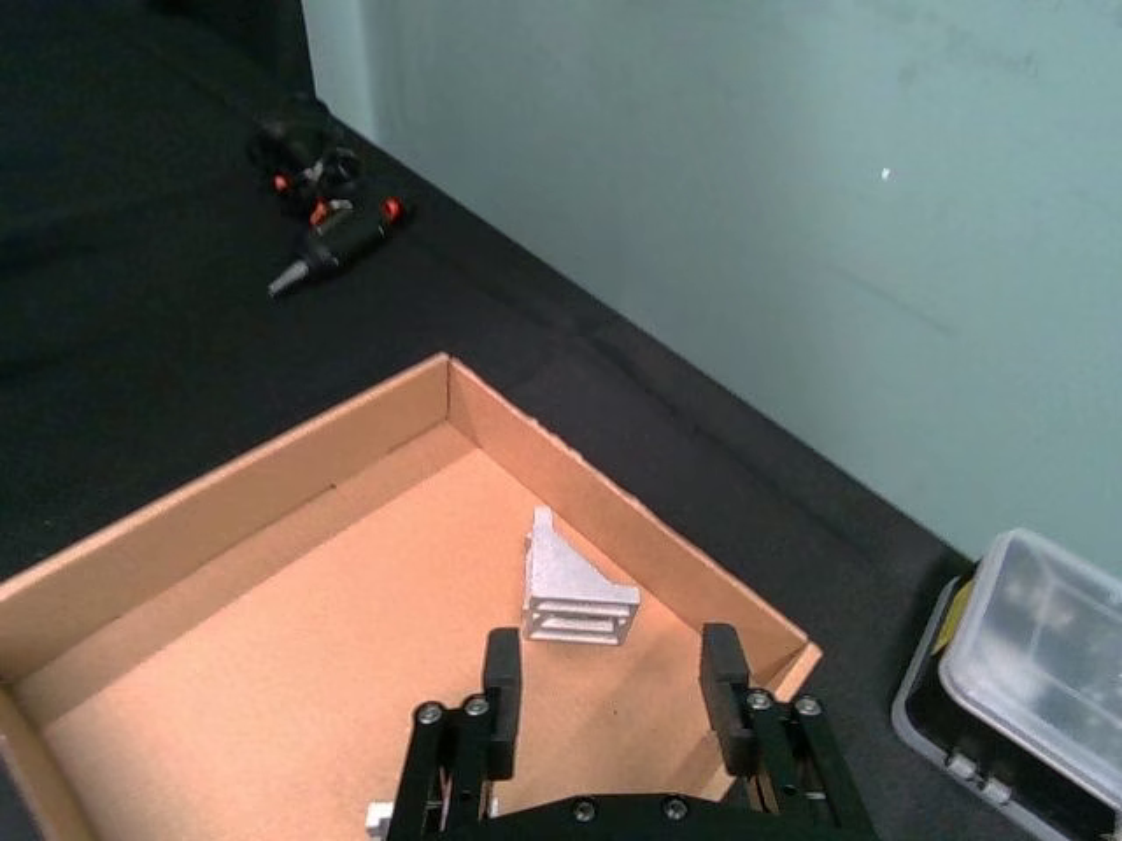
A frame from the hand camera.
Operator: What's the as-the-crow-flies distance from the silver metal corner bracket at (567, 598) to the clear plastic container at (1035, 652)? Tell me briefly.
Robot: Around 16.8 centimeters.
